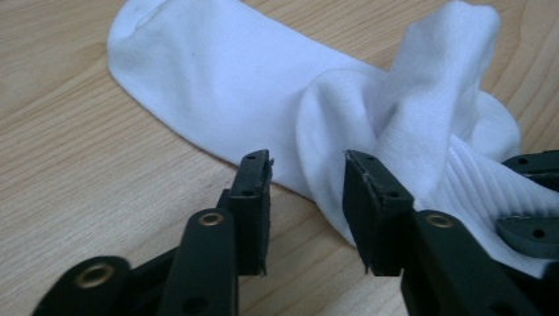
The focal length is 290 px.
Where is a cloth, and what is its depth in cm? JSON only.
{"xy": [247, 87], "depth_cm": 13.2}
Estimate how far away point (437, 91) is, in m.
0.086
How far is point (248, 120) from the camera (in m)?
0.126
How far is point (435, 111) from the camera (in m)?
0.085
